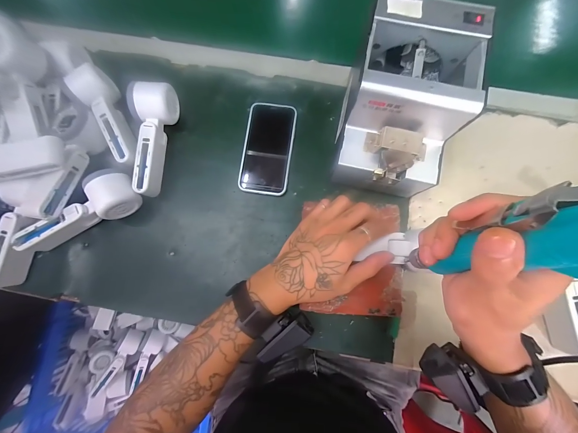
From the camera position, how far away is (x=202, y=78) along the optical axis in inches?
15.67

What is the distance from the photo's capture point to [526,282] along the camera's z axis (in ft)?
0.54

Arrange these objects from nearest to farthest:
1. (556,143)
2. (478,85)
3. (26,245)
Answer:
(478,85) < (26,245) < (556,143)

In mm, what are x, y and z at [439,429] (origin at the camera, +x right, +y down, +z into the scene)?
(381, 539, 622)

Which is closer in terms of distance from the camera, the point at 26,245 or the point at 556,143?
the point at 26,245

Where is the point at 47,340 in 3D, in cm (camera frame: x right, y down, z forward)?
(-58.6, 30.0, 59.7)

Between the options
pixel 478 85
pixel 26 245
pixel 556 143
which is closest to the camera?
pixel 478 85

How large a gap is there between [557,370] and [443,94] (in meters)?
0.41

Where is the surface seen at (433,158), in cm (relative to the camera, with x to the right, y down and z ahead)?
(17.6, -7.1, 30.0)

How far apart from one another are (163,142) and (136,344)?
0.55 m

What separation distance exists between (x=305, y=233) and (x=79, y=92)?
37.3 centimetres

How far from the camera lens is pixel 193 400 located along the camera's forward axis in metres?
0.26

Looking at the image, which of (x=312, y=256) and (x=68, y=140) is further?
(x=68, y=140)

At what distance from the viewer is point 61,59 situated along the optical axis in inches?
14.08

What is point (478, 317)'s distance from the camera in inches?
7.18

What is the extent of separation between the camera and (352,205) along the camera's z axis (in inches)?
11.49

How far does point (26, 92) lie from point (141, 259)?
0.26m

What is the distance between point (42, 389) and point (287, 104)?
2.895ft

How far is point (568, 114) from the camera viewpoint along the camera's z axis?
385mm

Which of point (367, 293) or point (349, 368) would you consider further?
point (349, 368)

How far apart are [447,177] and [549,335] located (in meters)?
0.25

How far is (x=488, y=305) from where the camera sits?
17.0 cm

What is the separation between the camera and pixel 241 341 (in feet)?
0.89
